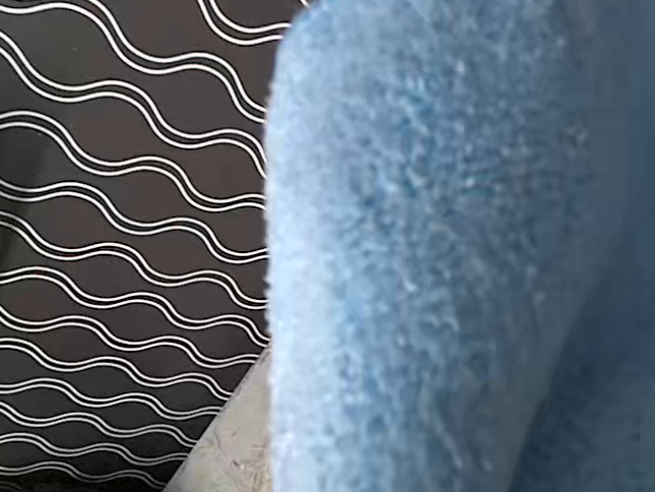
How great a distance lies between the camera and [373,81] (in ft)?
0.284

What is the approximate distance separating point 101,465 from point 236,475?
19.1 cm

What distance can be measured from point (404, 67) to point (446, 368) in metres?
0.035

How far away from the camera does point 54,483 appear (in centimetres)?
72.7

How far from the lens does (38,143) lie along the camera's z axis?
476 mm

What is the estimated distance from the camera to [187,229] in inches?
21.49

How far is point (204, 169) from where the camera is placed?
0.510 meters

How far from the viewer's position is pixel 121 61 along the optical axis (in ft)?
1.476

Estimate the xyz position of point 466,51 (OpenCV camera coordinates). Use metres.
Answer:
(0.017, -0.022, 0.083)

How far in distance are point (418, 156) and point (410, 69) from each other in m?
0.011

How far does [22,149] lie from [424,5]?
0.444 metres

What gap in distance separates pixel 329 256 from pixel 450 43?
0.028 m

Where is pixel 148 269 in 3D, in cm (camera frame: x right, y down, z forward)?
(-14.0, 2.0, 56.7)

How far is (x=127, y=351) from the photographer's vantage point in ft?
2.047

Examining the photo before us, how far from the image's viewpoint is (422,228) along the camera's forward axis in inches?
3.14

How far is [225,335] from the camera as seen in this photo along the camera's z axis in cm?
63.2

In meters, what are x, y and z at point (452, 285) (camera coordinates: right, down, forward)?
(0.015, 0.004, 0.077)
